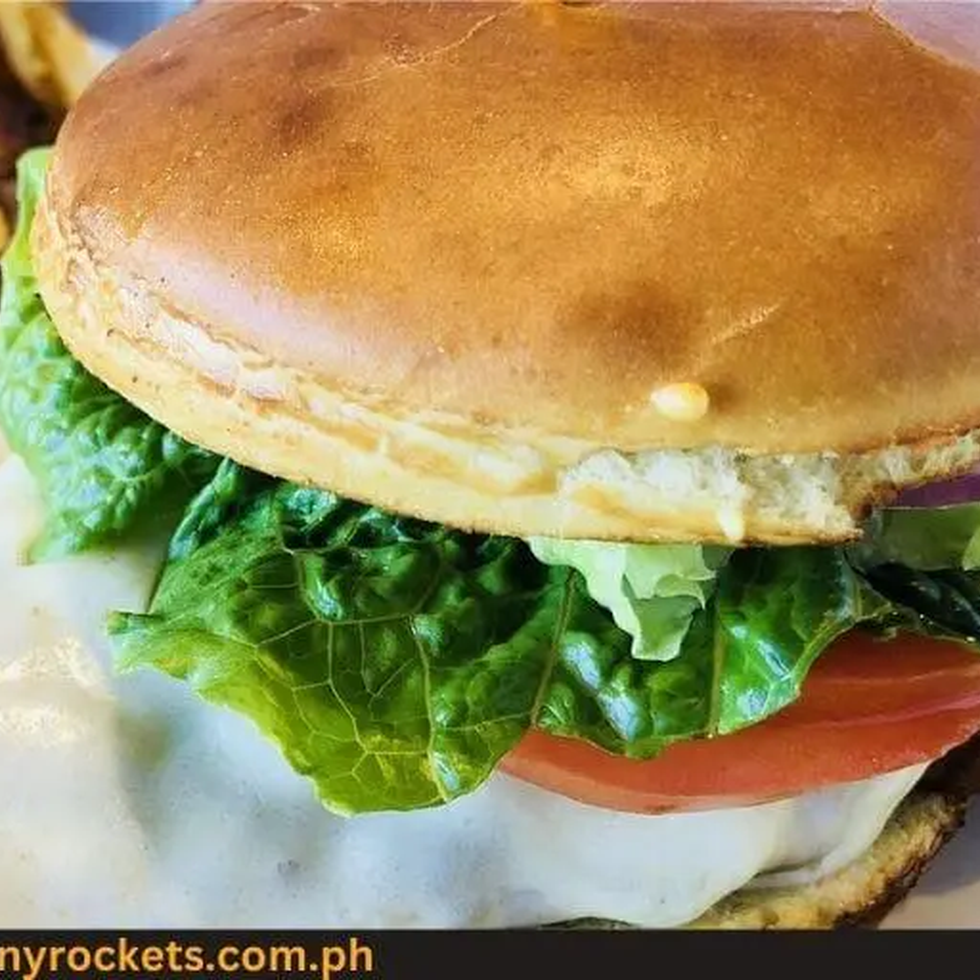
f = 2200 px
Assess if the surface at (387, 402) is at a larger distance from the camera than the melted white cheese. Answer yes or no.
no
Range to the red tomato slice seen at (799, 739)?
21.2 cm
depth of the green lettuce leaf seen at (450, 640)
20.6 cm
Camera-to-surface at (433, 741) range?
20.1 cm
Camera distance of the surface at (854, 16)?
20.2 cm
What's the z-distance of the surface at (466, 446) from the camera?
19.0 cm
what is distance between the red tomato slice seen at (799, 739) and the green lettuce leaf seen at (450, 640)
3.6 cm
